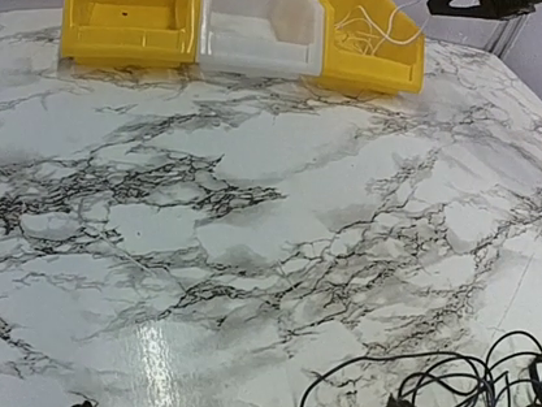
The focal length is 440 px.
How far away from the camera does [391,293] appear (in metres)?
0.285

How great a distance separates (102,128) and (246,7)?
0.926ft

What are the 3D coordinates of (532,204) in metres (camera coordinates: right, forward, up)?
(0.277, 0.410, -0.002)

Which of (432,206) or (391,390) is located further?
(432,206)

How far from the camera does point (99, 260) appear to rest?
0.803ft

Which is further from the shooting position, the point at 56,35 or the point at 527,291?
the point at 56,35

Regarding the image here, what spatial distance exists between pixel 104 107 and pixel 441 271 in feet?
0.973

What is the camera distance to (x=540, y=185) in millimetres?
441

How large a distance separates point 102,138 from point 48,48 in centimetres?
15.4

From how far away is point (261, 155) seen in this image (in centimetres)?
34.6

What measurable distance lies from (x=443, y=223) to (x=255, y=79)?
22.3 cm

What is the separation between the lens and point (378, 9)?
1.619 ft

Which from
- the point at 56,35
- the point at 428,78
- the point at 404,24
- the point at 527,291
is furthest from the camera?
the point at 428,78

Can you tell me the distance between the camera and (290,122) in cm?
38.6

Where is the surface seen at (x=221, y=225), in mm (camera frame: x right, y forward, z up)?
(-32, 287, -15)

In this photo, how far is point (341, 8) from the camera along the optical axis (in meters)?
0.525

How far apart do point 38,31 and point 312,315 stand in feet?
1.294

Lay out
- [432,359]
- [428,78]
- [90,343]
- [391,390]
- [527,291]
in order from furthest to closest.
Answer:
[428,78]
[527,291]
[432,359]
[391,390]
[90,343]

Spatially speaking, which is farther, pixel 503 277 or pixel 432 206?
pixel 432 206

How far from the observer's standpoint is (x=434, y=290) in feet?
0.973

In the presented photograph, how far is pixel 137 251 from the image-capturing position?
0.843 feet

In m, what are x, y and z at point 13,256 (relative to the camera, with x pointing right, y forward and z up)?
(-0.153, 0.229, -0.032)

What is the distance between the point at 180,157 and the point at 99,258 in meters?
0.106
